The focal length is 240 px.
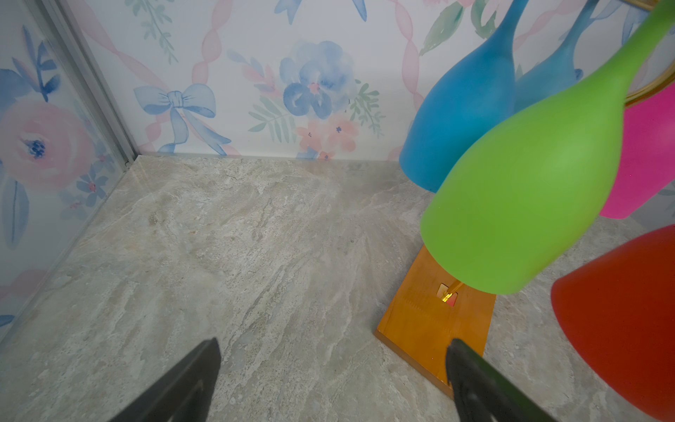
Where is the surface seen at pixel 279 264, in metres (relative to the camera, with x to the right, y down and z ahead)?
(-0.080, 0.069, 0.361)

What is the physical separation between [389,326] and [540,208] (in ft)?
0.74

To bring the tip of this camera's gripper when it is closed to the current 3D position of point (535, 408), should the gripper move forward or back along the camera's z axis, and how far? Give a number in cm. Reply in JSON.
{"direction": "back", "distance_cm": 3.4}

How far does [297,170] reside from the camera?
51.7cm

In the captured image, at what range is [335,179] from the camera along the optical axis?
51.4 centimetres

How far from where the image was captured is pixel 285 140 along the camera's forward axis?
54.7cm

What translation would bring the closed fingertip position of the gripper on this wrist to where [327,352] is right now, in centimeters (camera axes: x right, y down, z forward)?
(-0.5, 10.4, 19.7)

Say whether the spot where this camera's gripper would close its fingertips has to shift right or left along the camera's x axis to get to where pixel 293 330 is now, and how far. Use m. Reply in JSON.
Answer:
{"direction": "left", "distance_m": 0.049}

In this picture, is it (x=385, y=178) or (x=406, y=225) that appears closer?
(x=406, y=225)

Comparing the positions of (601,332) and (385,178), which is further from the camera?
(385,178)

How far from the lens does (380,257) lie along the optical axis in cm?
39.4

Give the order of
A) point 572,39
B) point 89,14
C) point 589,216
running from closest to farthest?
point 589,216, point 572,39, point 89,14

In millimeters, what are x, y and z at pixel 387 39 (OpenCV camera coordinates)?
(104, -310, 441)

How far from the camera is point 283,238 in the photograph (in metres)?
0.39

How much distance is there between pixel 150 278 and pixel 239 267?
0.379ft

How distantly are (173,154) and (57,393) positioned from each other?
41.6cm

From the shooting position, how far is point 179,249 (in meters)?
0.36

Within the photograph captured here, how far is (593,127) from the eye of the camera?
0.353 ft

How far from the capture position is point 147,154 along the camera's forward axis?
0.52m

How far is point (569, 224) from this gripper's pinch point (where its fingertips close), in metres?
0.14

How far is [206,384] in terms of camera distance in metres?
0.08

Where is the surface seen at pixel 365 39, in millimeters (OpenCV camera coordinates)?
(62, -307, 437)

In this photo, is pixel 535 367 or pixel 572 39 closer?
pixel 572 39

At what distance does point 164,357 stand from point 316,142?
45.4cm

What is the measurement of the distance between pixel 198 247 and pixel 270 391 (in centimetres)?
22.0

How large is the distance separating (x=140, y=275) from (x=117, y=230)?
0.10 m

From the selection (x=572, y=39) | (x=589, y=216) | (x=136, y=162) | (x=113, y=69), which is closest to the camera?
(x=589, y=216)
